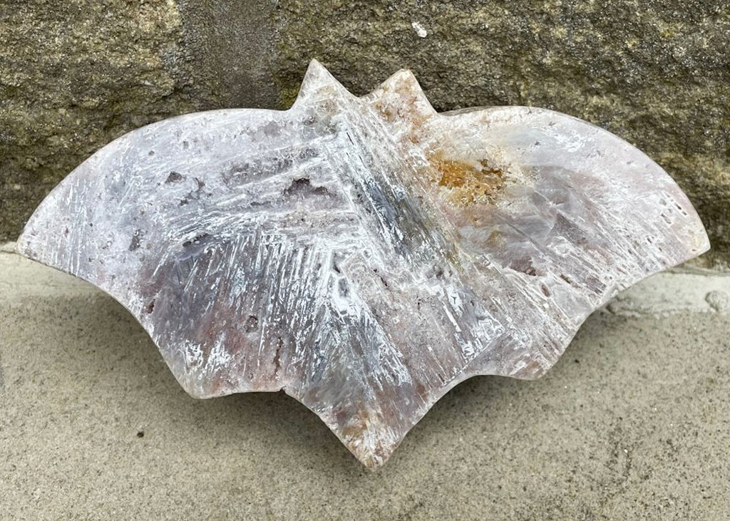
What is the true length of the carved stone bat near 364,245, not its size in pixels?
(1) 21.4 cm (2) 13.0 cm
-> (2)
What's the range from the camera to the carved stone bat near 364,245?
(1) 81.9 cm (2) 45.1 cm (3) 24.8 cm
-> (3)
